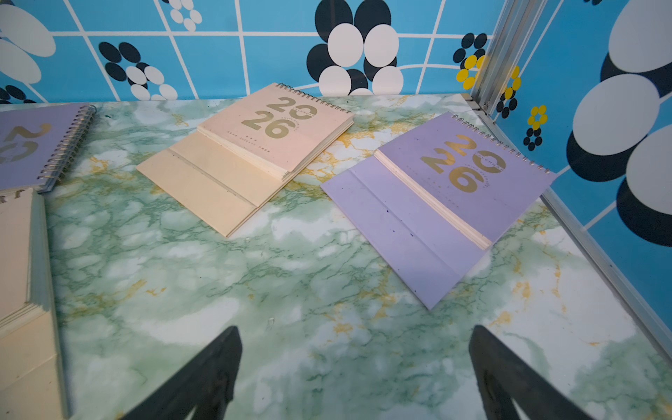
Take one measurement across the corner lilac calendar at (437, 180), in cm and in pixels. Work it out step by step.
Actual span ~ 15.4 cm
Opposite edges: (398, 137), (493, 243)
Apparent span = sqrt((493 - 398)**2 + (243 - 137)**2) = 142 px
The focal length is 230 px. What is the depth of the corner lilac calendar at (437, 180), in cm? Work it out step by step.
Distance = focal length * actual span / apparent span = 230 * 15.4 / 142 = 24.9 cm
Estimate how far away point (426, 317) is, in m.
0.18
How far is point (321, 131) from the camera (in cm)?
29.1
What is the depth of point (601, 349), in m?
0.17
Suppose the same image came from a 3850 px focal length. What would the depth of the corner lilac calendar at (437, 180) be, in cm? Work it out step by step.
Distance = focal length * actual span / apparent span = 3850 * 15.4 / 142 = 417.5 cm
